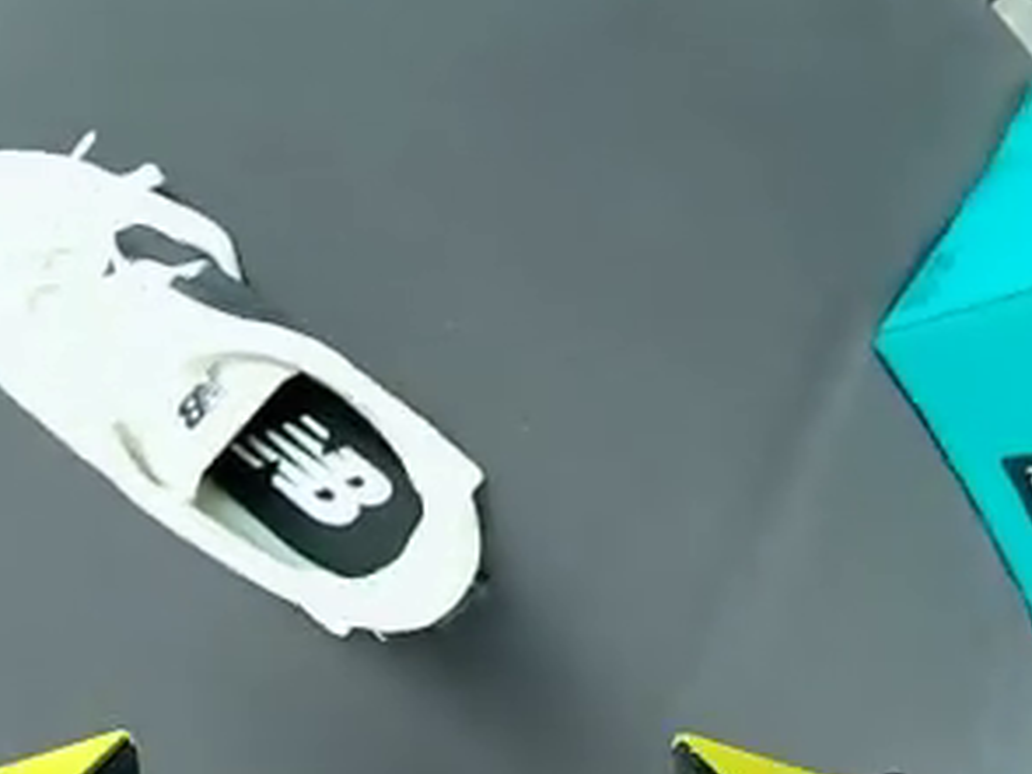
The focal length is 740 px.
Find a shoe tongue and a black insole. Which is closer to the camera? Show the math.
Shoe tongue: pixel (201, 408), depth ≈ 22.3 cm
Black insole: pixel (309, 467), depth ≈ 27.7 cm
Comparison: 22.3 < 27.7
Closer to the camera: shoe tongue
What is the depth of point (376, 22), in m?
0.311
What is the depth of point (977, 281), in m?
0.246
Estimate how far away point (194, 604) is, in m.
0.312
